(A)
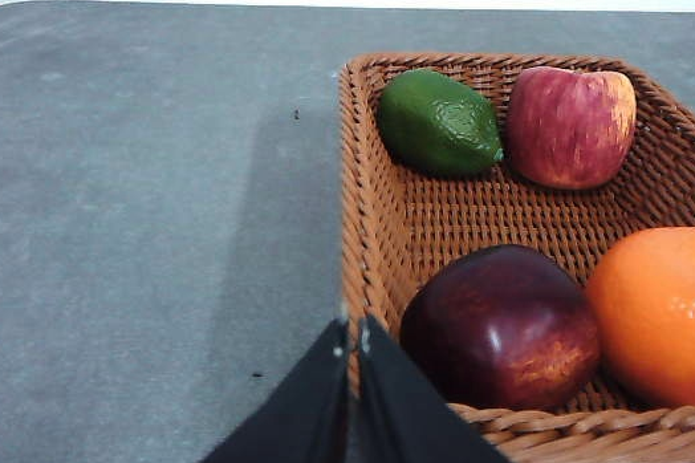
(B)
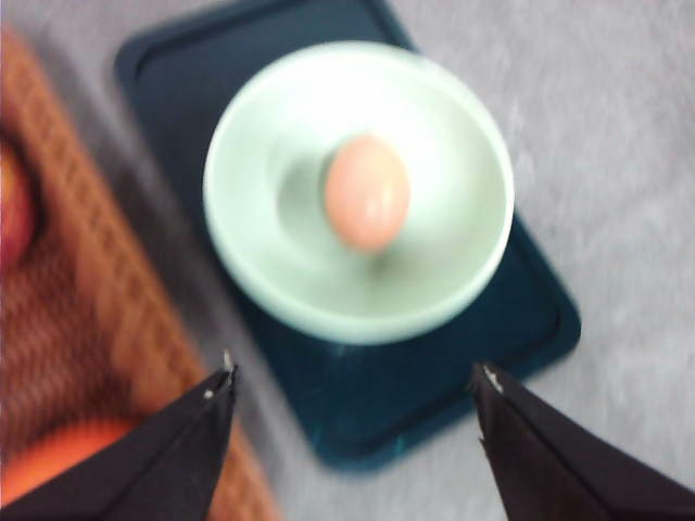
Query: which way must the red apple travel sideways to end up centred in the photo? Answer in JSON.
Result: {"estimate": "right"}
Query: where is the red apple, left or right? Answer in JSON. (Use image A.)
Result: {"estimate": "right"}
